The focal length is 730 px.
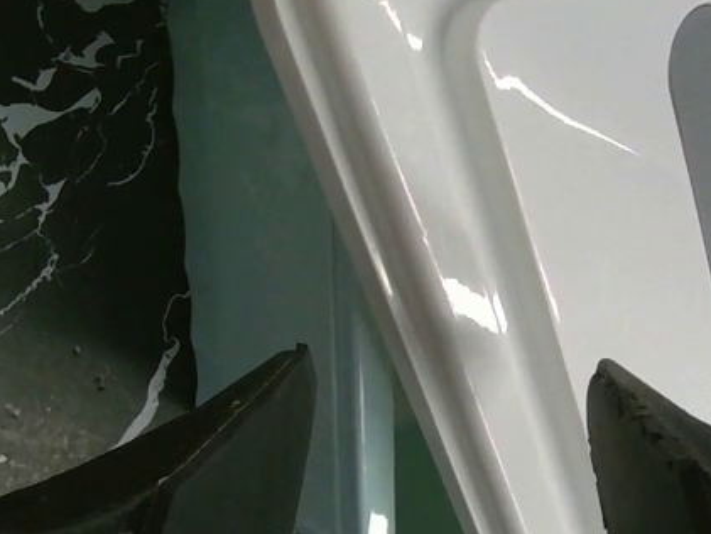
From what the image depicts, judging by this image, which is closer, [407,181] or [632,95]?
[407,181]

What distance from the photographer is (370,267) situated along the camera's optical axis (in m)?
0.144

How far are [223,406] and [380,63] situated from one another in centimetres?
6.7

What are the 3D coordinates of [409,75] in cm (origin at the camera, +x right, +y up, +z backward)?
(1.1, 3.6, -14.0)

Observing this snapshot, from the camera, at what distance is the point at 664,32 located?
17.1cm

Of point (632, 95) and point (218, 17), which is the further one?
point (218, 17)

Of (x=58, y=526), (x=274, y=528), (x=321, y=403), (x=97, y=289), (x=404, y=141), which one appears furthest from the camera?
(x=97, y=289)

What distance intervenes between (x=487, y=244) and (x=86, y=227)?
0.578 ft

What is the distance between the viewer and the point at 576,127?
6.32 inches

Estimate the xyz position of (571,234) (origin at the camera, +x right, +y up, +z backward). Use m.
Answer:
(0.049, 0.008, -0.162)

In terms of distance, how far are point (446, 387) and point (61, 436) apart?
18.6 cm

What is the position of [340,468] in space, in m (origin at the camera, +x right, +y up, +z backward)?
(-0.003, -0.051, -0.184)

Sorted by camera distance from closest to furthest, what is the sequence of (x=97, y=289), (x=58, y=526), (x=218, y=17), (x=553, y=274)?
(x=58, y=526) < (x=553, y=274) < (x=218, y=17) < (x=97, y=289)

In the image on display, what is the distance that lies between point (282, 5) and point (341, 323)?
2.74 inches

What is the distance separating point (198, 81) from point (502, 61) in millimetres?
140

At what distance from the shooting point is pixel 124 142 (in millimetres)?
281

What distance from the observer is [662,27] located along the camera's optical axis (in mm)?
171

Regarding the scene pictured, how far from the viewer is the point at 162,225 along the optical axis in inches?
11.63

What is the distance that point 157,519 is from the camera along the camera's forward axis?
0.249 ft

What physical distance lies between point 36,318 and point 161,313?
4.5cm

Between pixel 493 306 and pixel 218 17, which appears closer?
pixel 493 306

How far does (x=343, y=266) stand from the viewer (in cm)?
16.3

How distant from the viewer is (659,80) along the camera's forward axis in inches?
6.77
